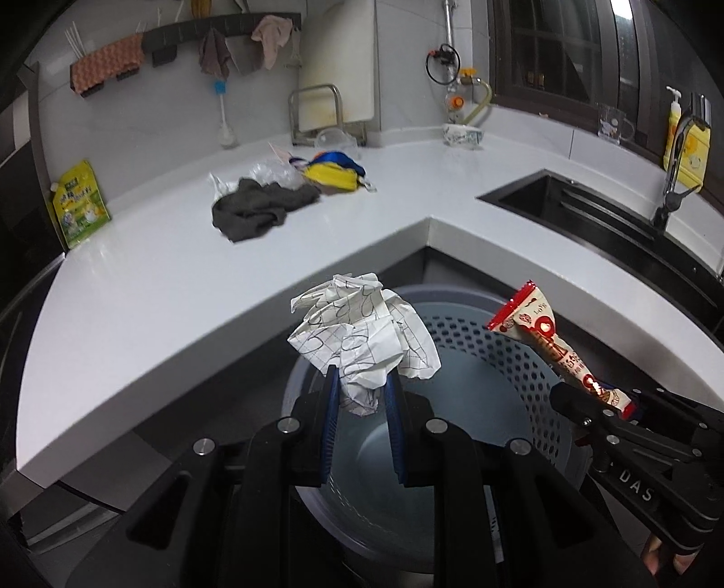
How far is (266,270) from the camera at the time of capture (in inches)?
8.28

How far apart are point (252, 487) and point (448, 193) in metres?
0.367

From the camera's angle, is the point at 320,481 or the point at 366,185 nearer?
the point at 320,481

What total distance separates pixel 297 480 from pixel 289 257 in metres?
0.188

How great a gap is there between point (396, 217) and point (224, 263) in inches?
6.85

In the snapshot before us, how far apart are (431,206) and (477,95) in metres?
0.645

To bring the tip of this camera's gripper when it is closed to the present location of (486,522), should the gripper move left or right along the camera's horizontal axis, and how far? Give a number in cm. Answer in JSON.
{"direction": "right", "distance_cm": 2.6}

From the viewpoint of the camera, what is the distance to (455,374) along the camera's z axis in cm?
35.2

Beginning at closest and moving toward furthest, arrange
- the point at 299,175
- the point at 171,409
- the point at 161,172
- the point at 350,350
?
the point at 350,350 < the point at 171,409 < the point at 299,175 < the point at 161,172

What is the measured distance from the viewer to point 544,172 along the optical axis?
0.506 m

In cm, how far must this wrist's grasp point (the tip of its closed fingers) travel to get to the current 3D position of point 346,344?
1.7

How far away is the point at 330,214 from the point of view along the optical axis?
0.941 feet

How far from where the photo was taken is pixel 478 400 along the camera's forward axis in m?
0.345

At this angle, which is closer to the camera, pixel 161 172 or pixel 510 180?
pixel 510 180

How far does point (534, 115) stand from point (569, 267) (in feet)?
2.283

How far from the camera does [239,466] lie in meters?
0.063

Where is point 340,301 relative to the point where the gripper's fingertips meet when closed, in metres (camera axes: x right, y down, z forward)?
(-0.010, -0.036, 0.004)

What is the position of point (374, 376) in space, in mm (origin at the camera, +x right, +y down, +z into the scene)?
(5, 31, 112)

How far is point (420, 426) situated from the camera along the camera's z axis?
78mm

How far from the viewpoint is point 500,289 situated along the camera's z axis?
27.0 cm

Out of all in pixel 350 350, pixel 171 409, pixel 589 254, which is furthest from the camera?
pixel 589 254

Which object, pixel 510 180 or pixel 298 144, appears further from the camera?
pixel 298 144

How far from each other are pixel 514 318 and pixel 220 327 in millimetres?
197

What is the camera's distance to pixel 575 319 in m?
0.201

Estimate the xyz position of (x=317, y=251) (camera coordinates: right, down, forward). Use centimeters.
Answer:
(-3.8, -4.4, 22.8)

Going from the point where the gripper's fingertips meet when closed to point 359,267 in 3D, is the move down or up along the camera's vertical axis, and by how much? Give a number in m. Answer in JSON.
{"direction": "up", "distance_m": 0.066}

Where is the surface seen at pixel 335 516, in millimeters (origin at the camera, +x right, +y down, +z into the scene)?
(-17, 135, 137)
